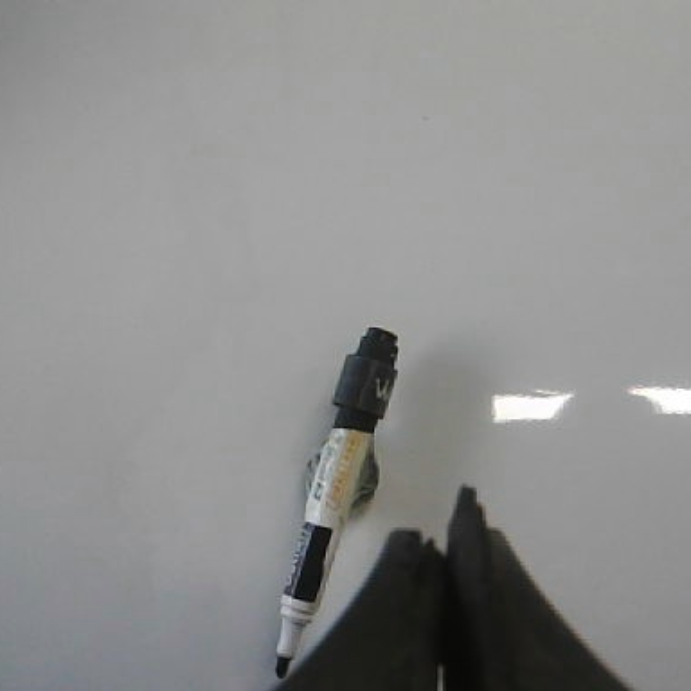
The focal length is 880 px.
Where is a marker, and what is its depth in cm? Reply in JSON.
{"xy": [362, 396], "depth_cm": 34.1}
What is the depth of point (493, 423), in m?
0.37
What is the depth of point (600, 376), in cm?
37.2
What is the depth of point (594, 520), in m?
0.36
